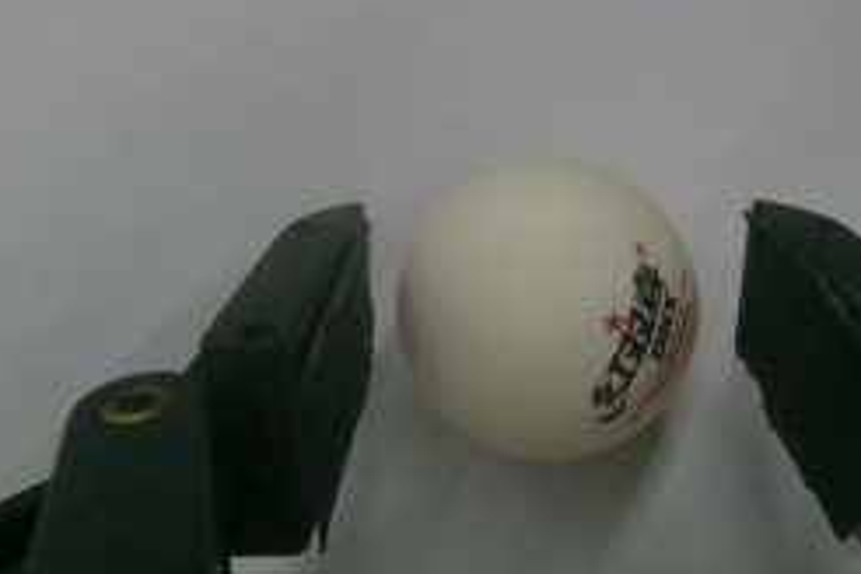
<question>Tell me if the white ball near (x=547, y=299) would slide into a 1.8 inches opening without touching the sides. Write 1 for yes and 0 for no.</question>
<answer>1</answer>
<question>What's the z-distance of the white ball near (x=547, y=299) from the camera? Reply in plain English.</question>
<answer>The white ball near (x=547, y=299) lies at roughly 0.078 meters from the camera.</answer>
